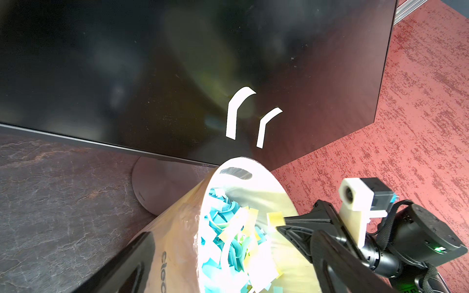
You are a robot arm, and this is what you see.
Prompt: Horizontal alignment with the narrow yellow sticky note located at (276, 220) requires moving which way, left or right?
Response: Easy: right.

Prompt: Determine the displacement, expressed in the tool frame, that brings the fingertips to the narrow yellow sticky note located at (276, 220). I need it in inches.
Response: It's 3 in right, 5 in down and 5 in forward in the gripper's frame.

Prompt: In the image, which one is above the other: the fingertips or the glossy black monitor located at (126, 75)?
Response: The glossy black monitor located at (126, 75) appears above the fingertips in the image.

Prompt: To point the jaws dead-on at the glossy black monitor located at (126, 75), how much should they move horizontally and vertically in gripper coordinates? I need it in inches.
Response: Aligning the claw with the glossy black monitor located at (126, 75) in the end effector's frame takes 4 in left and 3 in up.

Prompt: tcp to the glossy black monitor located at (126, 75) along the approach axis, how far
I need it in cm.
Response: 10 cm in the pointing direction.

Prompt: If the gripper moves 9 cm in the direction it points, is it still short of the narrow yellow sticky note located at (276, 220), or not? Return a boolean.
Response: True

